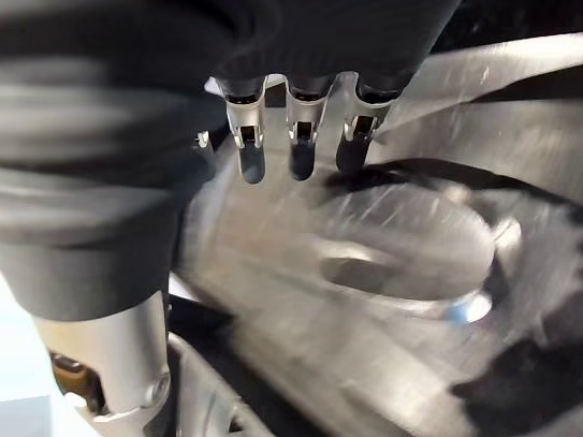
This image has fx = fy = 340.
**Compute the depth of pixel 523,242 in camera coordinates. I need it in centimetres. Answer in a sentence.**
Pixel 523,242 has a depth from the camera of 12.5 centimetres.

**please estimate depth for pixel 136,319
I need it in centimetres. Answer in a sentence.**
The camera is separated from pixel 136,319 by 6.9 centimetres.

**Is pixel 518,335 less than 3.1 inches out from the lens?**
No

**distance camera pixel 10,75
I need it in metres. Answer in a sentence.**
Looking through the camera, pixel 10,75 is about 0.042 metres away.

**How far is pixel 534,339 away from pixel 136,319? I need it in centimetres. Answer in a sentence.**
The Euclidean distance from pixel 534,339 to pixel 136,319 measures 12.4 centimetres.

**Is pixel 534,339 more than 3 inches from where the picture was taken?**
Yes

